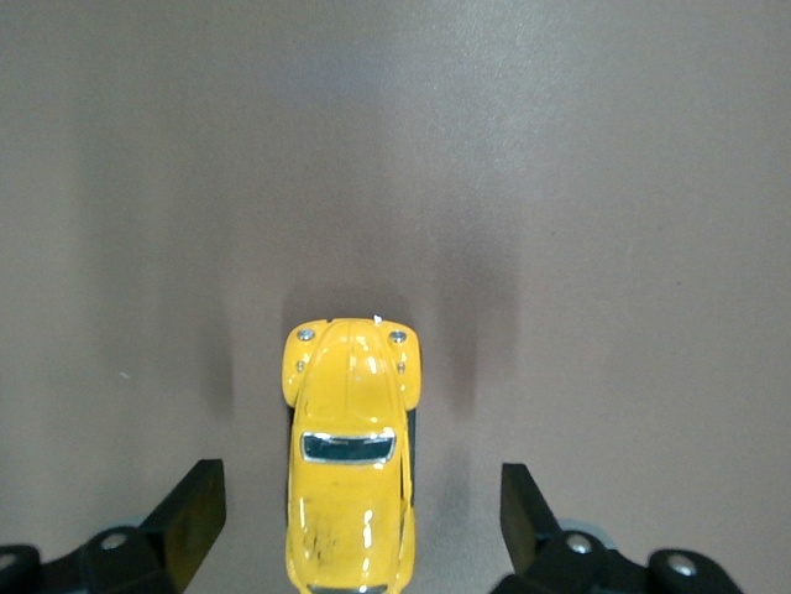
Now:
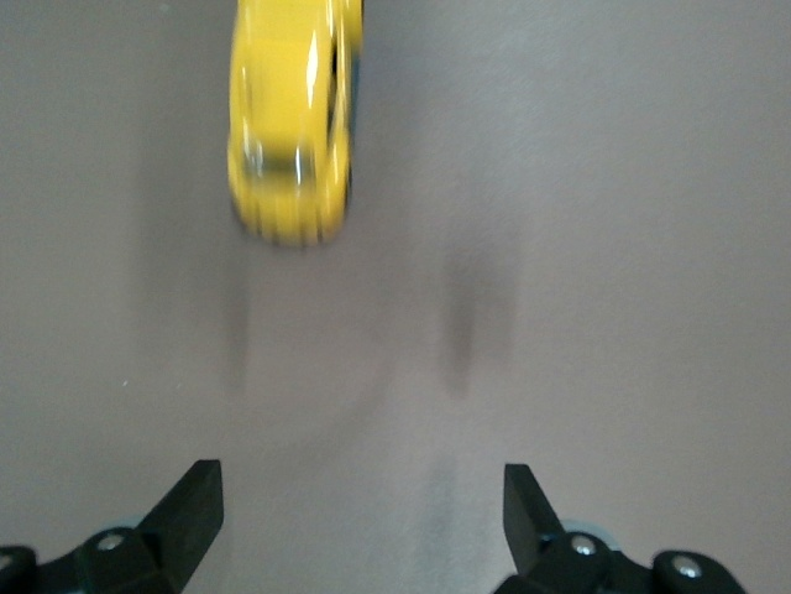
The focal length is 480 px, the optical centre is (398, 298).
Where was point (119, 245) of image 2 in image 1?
out of view
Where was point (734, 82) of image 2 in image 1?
[750, 416]
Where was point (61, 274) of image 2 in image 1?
out of view
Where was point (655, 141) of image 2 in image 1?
[669, 483]
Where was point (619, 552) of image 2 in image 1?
on the gripper
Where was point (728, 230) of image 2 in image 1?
[750, 567]
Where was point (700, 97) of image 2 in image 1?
[715, 434]
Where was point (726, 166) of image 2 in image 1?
[744, 502]
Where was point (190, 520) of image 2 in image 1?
on the gripper
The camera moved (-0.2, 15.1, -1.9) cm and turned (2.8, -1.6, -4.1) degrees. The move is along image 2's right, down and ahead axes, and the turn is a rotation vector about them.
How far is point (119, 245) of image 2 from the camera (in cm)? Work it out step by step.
Same point in image 1: out of view, so can't triangulate
Depth ≈ 19.8 cm
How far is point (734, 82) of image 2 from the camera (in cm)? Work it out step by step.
Same point in image 1: (750, 416)
Lens distortion: small
Corrected for the turn = (750, 416) rotated by (-2.8, 1.6, 4.1) degrees = (766, 470)
Parallax in y = 470 - 82 = 388 px
Pixels from centre = 470 - 298 = 172 px
Depth = (focal length × move down - pixels from centre × move ahead) / parallax = (480 × 15.1 - 172 × (-1.9)) / 388 = (7248 - (-326.8)) / 388 = 7574.8 / 388 = 19.5 cm
